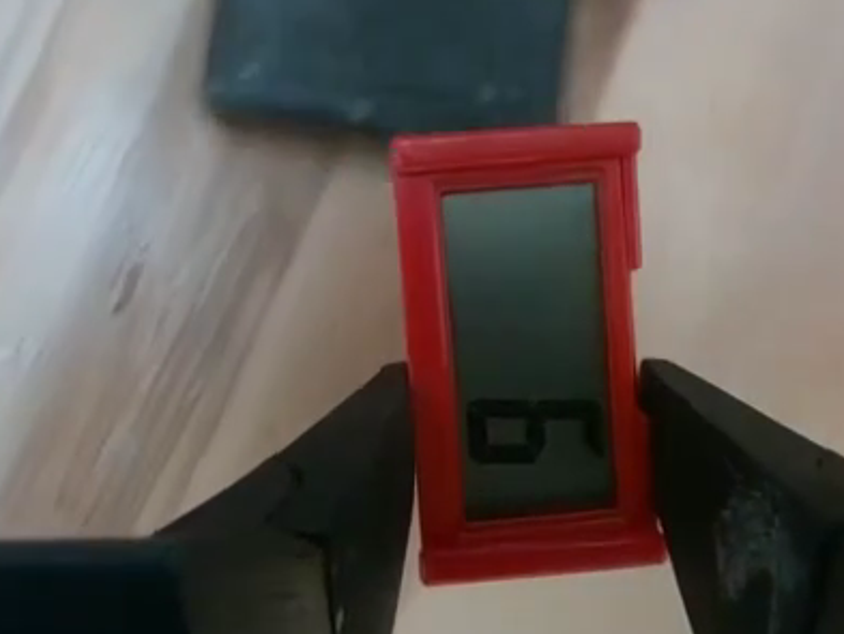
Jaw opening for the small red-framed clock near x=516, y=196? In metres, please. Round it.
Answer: 0.03
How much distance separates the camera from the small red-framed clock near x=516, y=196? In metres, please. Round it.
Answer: 0.10
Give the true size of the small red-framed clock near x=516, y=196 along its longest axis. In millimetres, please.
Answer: 61
